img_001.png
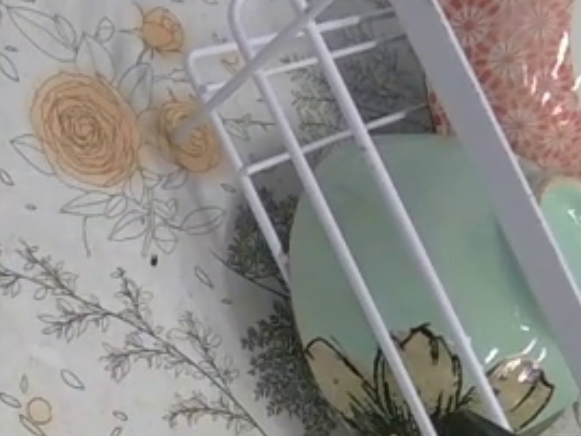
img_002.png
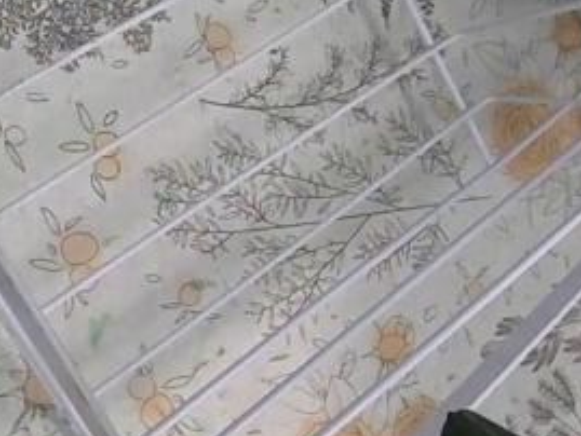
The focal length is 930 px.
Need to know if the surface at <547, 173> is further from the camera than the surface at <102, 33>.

Yes

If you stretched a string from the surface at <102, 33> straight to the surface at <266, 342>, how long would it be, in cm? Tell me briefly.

Looks like 12 centimeters.

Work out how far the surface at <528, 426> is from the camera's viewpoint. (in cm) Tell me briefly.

I'd say 40 centimeters.

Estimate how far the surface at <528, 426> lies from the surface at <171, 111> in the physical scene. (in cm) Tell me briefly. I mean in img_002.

Roughly 20 centimeters.

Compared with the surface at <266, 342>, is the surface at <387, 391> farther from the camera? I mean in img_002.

Yes

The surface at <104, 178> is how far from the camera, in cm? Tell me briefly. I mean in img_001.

About 29 centimeters.

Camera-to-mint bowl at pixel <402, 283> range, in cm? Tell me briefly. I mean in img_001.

It's 27 centimeters away.

